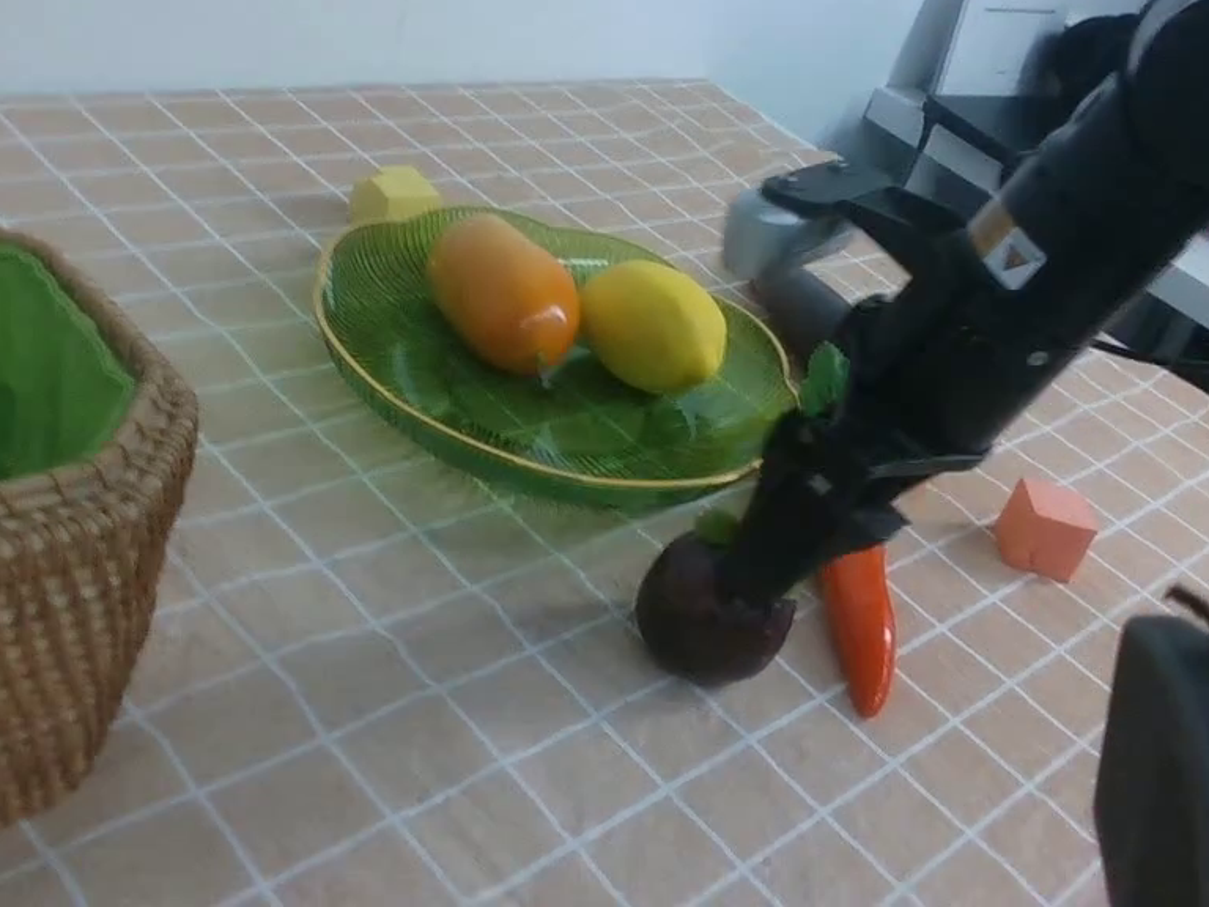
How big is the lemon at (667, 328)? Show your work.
True span ≈ 7.5 cm
Edges: (580, 328), (728, 328)
Apparent span = 728 - 580 = 148 px
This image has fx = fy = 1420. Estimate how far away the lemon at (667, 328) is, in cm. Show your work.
Distance = focal length × true span / apparent span = 1420 × 7.5 / 148 = 72.0 cm
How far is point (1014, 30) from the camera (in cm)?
154.4
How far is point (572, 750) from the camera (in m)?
0.546
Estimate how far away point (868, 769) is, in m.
0.597
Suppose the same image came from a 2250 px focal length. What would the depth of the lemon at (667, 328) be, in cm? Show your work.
Distance = focal length × true span / apparent span = 2250 × 7.5 / 148 = 114.0 cm
